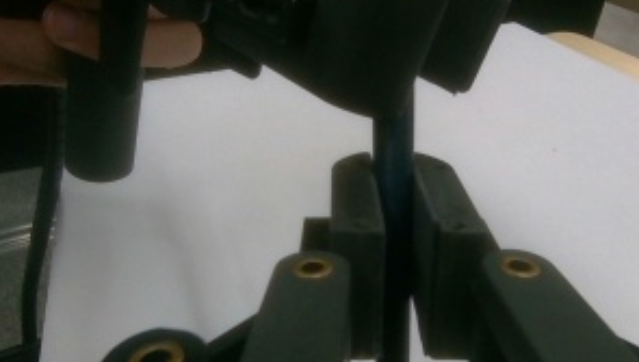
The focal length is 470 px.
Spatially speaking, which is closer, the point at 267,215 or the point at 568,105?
the point at 267,215

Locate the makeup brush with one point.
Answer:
(390, 226)

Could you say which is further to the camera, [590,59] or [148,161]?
[590,59]

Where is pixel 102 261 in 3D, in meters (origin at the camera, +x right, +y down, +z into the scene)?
(-0.116, 0.043, 0.261)

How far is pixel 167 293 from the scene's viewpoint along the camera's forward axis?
0.794 ft

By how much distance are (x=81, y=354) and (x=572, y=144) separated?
33.2cm

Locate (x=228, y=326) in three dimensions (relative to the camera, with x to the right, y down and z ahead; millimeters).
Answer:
(-42, 68, 226)

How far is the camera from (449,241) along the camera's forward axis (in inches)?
2.73

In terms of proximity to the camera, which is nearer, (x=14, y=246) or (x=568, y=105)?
(x=568, y=105)

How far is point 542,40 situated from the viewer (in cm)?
49.8

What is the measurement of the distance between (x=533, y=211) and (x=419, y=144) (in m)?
0.10

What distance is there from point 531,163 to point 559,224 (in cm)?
6.1

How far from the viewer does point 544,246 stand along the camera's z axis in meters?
0.26

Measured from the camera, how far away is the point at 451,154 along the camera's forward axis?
33.1 cm

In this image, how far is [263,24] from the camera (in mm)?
82

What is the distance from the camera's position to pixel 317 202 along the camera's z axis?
294 mm

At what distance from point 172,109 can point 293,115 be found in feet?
0.33

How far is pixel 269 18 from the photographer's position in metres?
0.08
